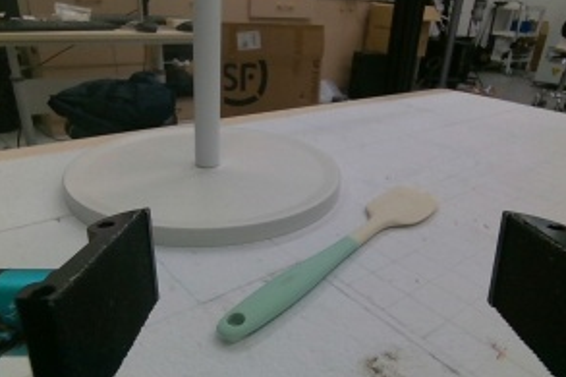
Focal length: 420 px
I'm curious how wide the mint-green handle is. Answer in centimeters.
1.6 centimetres
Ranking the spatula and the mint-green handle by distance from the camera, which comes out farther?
the spatula
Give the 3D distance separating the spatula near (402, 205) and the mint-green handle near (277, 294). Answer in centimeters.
14.9 centimetres
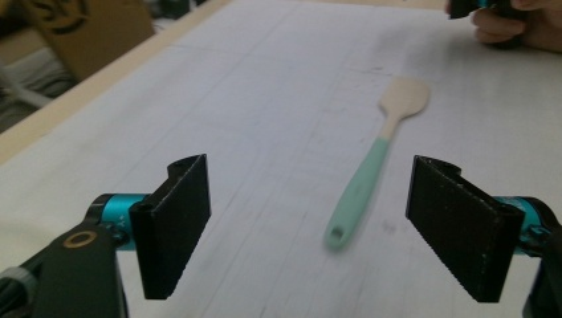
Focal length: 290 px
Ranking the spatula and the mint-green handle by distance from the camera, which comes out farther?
the spatula
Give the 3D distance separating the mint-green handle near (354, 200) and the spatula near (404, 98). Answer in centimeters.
14.6 centimetres
